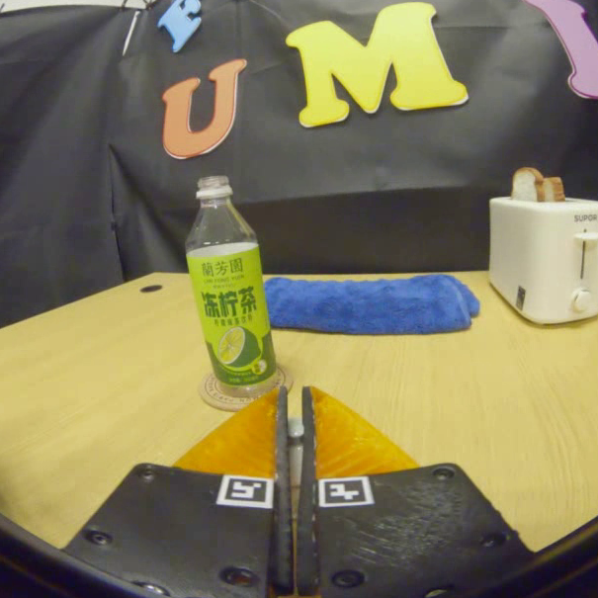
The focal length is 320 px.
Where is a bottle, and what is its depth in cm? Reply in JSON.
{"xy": [230, 297], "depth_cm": 23.8}
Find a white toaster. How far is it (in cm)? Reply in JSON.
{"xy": [551, 259], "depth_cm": 26.8}
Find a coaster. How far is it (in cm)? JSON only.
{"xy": [217, 397], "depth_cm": 25.3}
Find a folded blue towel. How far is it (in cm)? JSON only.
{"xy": [372, 303], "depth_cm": 42.3}
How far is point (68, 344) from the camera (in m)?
0.383
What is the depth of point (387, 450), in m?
0.086
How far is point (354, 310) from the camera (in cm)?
41.7
